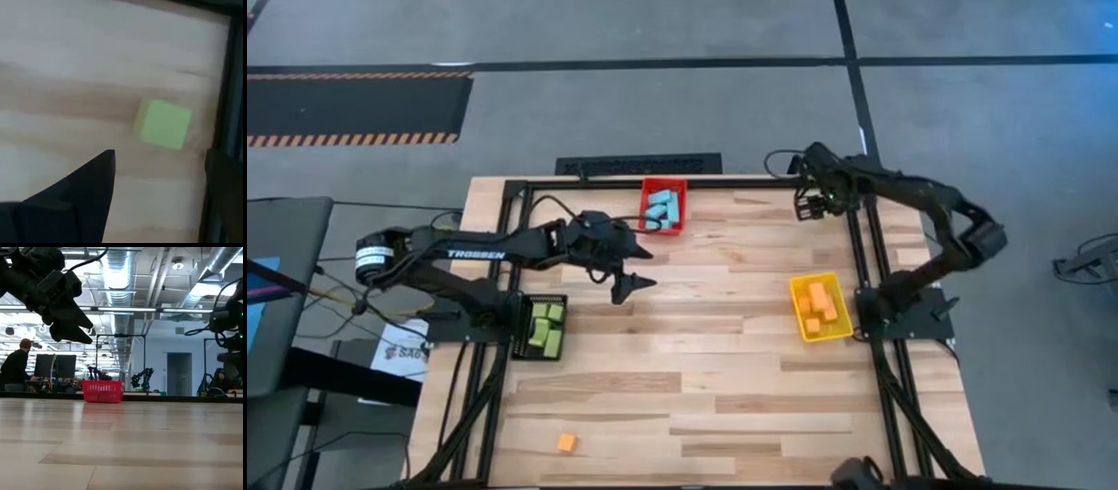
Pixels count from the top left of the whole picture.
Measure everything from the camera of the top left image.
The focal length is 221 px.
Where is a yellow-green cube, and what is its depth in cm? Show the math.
Pixel: (162, 123)
Edges: (157, 144), (167, 101)
Size in pixels = √((167 - 157)² + (144 - 101)²) = 44 px
Actual size ≈ 3.0 cm
Distance from the camera = focal length · actual size / size in pixels = 221 · 3.0 / 44 = 15.1 cm
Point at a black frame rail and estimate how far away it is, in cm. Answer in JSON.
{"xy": [238, 100], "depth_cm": 16.7}
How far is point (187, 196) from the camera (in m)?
0.185
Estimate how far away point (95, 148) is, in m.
0.168
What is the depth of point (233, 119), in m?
0.168
